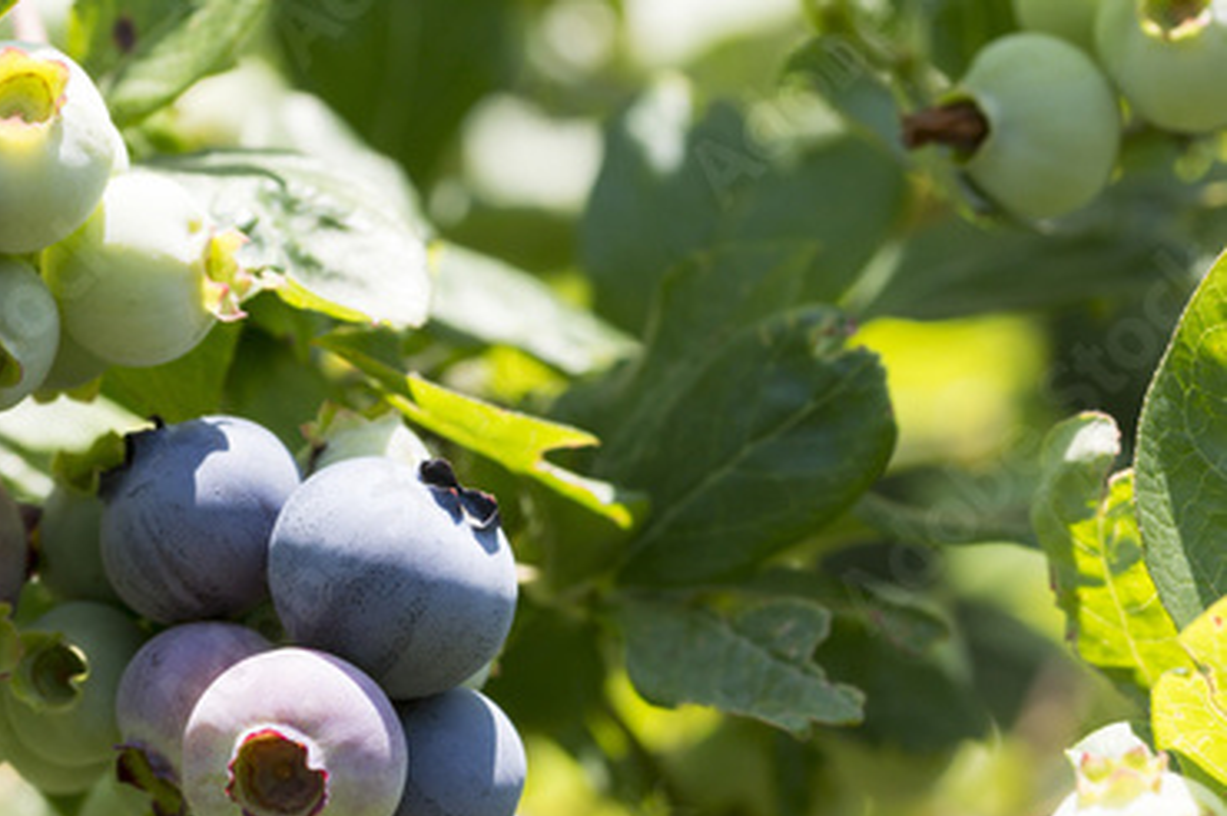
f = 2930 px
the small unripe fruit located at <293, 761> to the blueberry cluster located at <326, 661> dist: 0.7 cm
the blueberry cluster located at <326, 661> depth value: 18.1 cm
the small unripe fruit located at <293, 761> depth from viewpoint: 17.8 cm
